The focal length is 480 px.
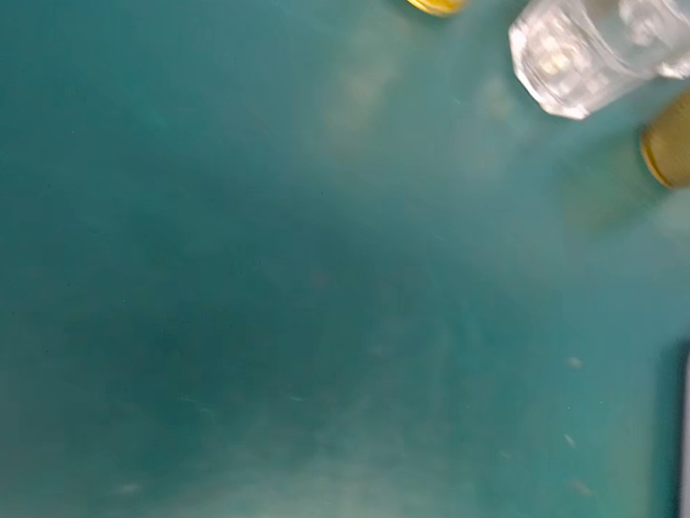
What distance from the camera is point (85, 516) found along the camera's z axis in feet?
0.536

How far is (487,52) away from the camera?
0.883 feet

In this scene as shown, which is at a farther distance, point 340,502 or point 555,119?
point 555,119

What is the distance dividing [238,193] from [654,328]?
25.0cm

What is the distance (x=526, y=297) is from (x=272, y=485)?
147 millimetres

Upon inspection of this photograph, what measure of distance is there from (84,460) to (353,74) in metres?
0.181

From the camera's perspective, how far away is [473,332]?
222 mm

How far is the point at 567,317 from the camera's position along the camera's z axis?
0.800ft

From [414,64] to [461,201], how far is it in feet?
0.235

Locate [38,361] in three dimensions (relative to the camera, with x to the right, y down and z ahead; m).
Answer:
(-0.097, 0.031, 0.170)

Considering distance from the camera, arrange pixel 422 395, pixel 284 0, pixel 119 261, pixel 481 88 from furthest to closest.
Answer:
pixel 481 88 > pixel 284 0 > pixel 422 395 > pixel 119 261

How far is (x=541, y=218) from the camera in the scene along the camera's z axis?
25.5 centimetres

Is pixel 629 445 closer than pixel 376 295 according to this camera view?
No

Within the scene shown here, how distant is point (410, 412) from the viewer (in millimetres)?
203

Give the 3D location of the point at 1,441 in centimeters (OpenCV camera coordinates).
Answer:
(-10.3, 5.2, 16.2)

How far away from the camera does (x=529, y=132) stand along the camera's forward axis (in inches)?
10.50

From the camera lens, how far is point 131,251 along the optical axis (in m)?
0.186

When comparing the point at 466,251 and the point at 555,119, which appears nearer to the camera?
the point at 466,251

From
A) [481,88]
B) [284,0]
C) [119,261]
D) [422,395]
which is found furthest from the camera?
[481,88]

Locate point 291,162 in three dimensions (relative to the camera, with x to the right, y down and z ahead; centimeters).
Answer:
(-2.1, -3.8, 21.3)

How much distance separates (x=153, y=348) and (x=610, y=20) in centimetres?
24.2

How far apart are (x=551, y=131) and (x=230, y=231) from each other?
195 millimetres

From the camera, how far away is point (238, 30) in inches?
8.66
